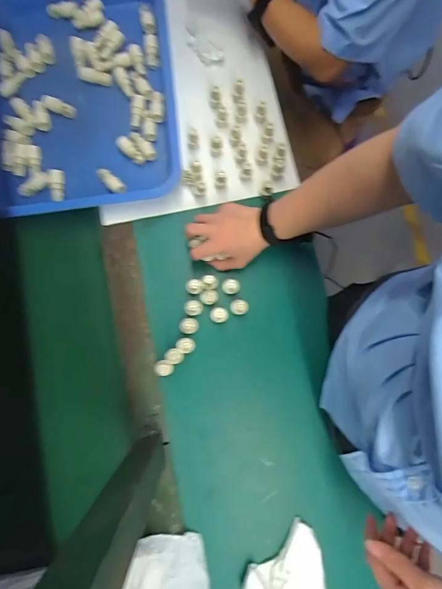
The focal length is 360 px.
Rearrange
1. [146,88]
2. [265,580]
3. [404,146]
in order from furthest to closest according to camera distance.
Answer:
1. [146,88]
2. [265,580]
3. [404,146]

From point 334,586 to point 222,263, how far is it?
0.517 meters

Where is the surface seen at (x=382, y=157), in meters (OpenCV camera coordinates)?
(0.173, -0.147, 0.384)

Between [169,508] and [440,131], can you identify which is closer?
[440,131]

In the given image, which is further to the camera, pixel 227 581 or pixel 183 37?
pixel 183 37

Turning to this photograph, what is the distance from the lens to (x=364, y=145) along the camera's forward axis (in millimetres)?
402

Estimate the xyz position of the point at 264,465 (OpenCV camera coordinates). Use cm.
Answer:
(6.7, 26.7, 56.9)

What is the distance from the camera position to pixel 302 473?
568 mm

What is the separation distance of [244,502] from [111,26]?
0.843m

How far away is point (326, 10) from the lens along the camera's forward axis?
532 millimetres

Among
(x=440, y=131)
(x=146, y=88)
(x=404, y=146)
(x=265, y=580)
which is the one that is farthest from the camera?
(x=146, y=88)

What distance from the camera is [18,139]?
62.2cm

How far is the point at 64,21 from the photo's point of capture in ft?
2.143

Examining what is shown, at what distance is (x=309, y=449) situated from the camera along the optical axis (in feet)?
1.891

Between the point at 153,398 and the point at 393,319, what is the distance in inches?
14.84

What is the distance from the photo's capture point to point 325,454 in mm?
576

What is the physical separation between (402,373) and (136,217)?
18.54 inches

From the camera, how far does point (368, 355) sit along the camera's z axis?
382mm

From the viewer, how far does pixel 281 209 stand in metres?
0.499

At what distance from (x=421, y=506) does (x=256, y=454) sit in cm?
29.8

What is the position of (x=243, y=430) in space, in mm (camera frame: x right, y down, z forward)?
(36, 217, 580)

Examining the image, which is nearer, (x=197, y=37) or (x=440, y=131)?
(x=440, y=131)

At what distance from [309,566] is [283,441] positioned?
0.577ft
